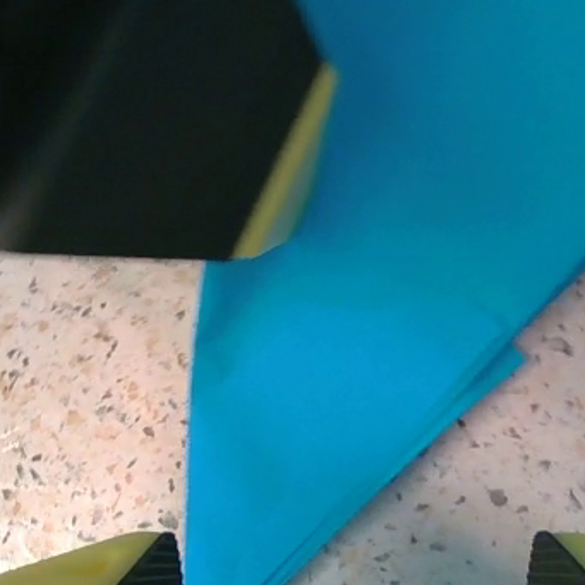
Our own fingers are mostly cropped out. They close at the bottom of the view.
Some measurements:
> The blue paper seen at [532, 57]: nearer than 30 cm to the end effector's fingertips? (yes/no)
Yes.
